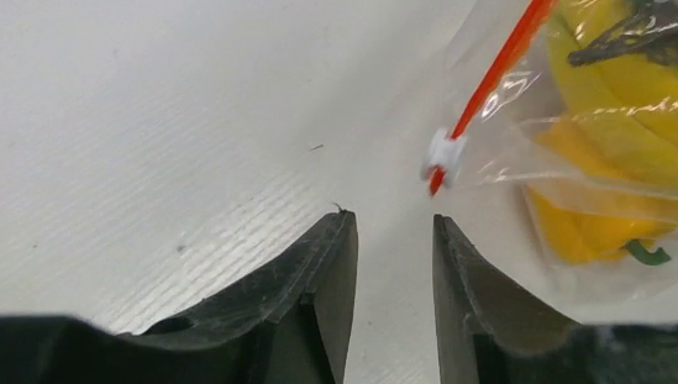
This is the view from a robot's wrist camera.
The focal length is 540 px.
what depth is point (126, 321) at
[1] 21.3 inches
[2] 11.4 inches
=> 2
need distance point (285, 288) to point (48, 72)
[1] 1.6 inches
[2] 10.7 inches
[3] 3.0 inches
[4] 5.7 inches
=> 2
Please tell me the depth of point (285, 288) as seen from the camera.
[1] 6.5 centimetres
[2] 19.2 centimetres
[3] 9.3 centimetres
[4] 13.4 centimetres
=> 3
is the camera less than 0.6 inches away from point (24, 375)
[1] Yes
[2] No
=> 2
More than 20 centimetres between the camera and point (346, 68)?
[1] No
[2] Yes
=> 2
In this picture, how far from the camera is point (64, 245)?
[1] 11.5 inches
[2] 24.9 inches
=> 1
